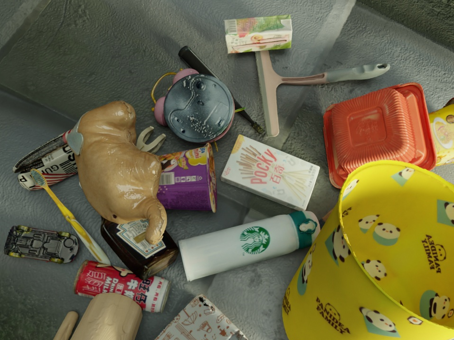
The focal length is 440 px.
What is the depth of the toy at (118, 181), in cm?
62.7
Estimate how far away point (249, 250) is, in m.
0.663
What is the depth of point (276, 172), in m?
0.749
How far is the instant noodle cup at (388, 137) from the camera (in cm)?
74.2
